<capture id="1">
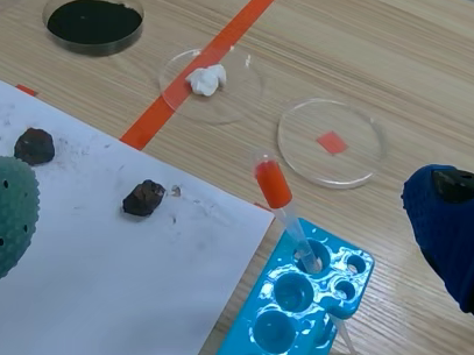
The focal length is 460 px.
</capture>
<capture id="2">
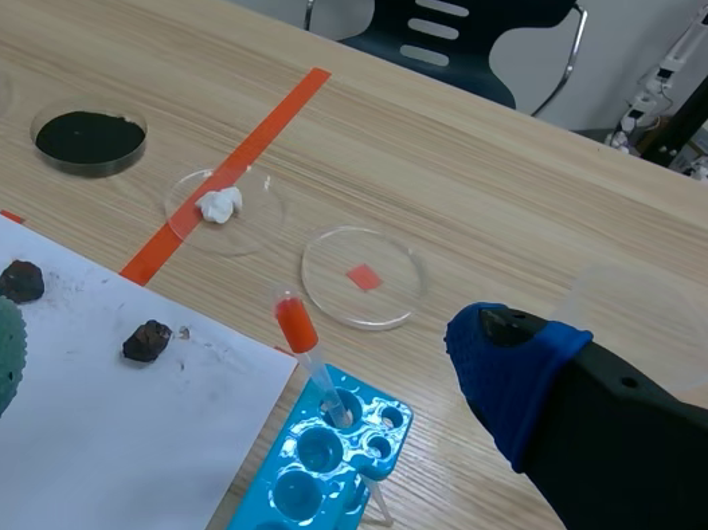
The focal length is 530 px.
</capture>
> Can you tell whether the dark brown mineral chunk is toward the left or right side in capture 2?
Left.
